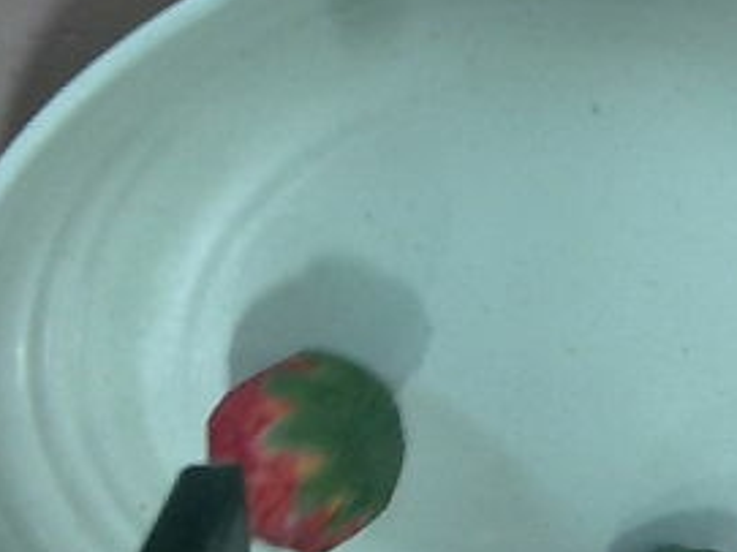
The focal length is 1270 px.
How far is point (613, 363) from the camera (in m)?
0.22
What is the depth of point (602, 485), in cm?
23.6
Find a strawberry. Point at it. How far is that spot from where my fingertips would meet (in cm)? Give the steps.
Where the fingertips would meet: pixel (574, 500), depth ~ 15.9 cm
Strawberry: pixel (314, 425), depth ~ 19.9 cm
Forward = object depth - fingertip depth = 19.9 - 15.9 = 4.0 cm
Right of the fingertips ~ -3.8 cm
Down from the fingertips ~ -0.2 cm
Straight-line distance = sqrt(forward**2 + right**2 + down**2) = sqrt(4.0**2 + (-3.8)**2 + (-0.2)**2) = 5.5 cm
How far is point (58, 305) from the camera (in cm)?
18.9
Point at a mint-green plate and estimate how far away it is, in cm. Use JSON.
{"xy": [708, 216], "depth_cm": 20.3}
